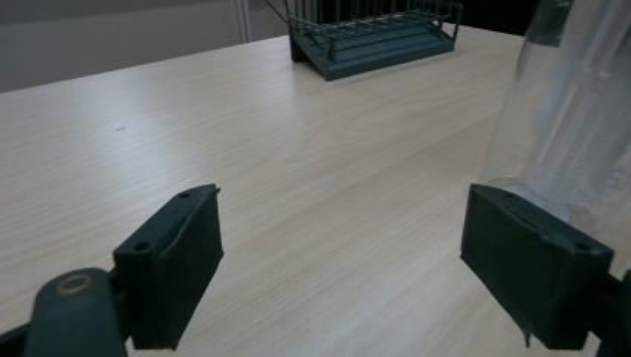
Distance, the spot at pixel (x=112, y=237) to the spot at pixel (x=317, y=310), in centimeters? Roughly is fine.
14 centimetres
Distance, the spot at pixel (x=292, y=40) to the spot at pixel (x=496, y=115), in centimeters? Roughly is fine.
27 centimetres
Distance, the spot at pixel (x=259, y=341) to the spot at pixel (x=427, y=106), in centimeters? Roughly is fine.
28 centimetres
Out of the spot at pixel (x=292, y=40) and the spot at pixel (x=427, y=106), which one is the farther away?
the spot at pixel (x=292, y=40)
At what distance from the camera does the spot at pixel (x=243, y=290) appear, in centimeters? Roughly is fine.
17 centimetres
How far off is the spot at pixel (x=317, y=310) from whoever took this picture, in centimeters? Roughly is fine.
16 centimetres
